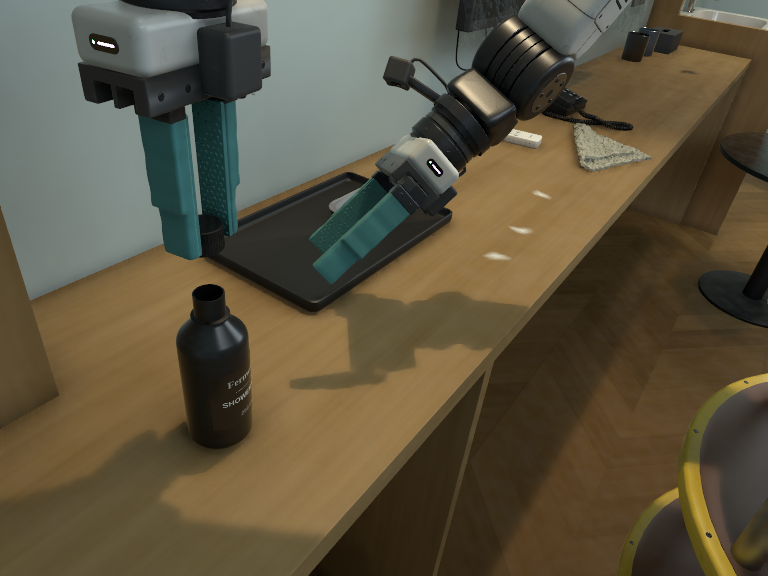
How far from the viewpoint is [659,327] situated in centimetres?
201.9

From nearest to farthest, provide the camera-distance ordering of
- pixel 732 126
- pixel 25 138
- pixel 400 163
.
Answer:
pixel 400 163
pixel 25 138
pixel 732 126

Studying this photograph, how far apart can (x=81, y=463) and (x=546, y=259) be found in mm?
625

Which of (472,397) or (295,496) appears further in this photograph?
(472,397)

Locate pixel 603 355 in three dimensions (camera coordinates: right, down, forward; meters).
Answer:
(0.710, 0.218, 1.860)

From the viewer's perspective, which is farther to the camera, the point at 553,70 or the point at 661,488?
the point at 661,488

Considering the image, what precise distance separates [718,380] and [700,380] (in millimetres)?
62

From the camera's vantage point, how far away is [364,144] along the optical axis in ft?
3.495

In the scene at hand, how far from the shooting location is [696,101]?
166.9cm

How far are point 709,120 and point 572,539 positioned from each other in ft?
6.559

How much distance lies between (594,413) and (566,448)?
179 millimetres

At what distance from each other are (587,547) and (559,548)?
0.066 metres

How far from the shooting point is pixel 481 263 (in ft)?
2.623

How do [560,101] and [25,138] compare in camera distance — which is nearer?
[25,138]

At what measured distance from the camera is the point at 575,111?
4.714 ft

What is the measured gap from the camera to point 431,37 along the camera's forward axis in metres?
1.110

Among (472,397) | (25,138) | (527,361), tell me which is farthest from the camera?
(527,361)

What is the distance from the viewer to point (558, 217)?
37.16 inches

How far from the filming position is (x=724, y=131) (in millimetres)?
2480

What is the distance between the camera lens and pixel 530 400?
1657 mm

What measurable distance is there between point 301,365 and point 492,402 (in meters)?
1.140

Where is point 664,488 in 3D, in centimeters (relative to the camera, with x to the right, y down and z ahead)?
(70.4, 50.3, 144.3)

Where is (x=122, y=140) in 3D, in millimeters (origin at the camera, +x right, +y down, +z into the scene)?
(-299, -169, 658)
